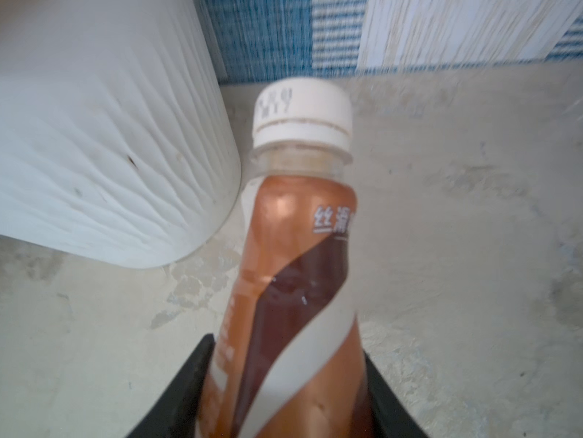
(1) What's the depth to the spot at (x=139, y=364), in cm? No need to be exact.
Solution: Maybe 24 cm.
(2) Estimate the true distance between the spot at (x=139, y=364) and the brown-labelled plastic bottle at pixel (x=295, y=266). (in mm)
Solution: Roughly 269 mm in a straight line.
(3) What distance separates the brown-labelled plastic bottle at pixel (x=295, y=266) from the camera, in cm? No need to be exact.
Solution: 6 cm.
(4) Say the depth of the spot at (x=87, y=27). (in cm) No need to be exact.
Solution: The spot at (x=87, y=27) sits about 9 cm away.
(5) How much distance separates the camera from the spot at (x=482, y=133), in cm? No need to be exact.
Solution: It's about 31 cm away.
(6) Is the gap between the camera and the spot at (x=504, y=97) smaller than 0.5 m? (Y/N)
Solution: Y
